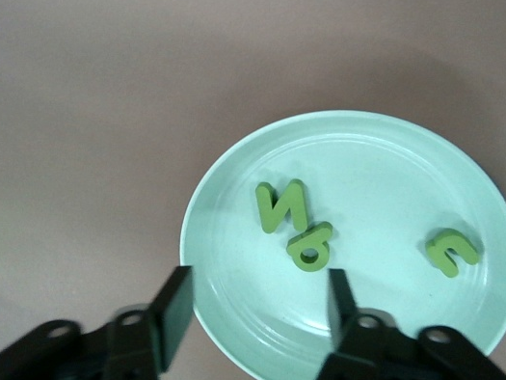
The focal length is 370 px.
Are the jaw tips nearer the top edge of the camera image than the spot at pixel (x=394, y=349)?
yes
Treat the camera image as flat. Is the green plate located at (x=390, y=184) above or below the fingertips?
above
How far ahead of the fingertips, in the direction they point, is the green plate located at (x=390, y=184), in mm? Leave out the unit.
60
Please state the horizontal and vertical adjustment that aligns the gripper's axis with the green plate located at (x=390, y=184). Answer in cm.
right 7.4 / up 4.0
